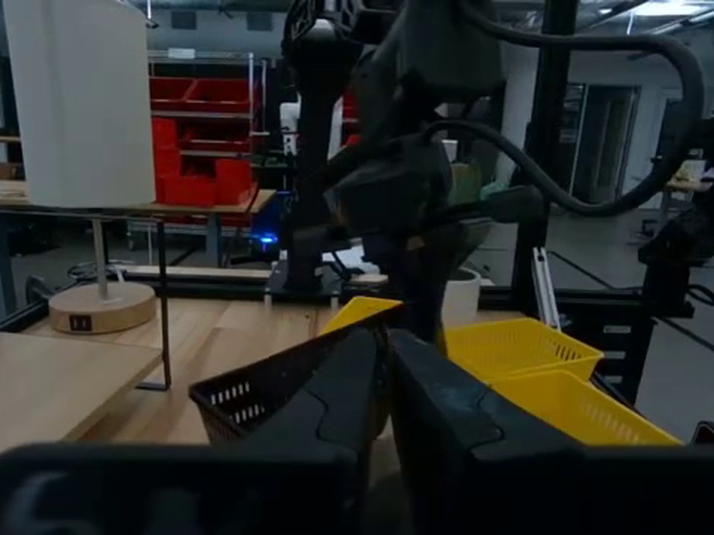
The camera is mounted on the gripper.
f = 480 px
Input: To have my jaws aim straight at the yellow basket located at column 554, row 394, which way in my camera view: up or down?
Output: Down from the camera's view.
Input: Is the gripper currently to the right of the yellow basket located at column 554, row 394, so that it must move left?
Output: Nope.
Input: fingertips to the yellow basket located at column 554, row 394, forward component along the approach axis only? Report lengths in cm.
Output: 30 cm from the fingertips.
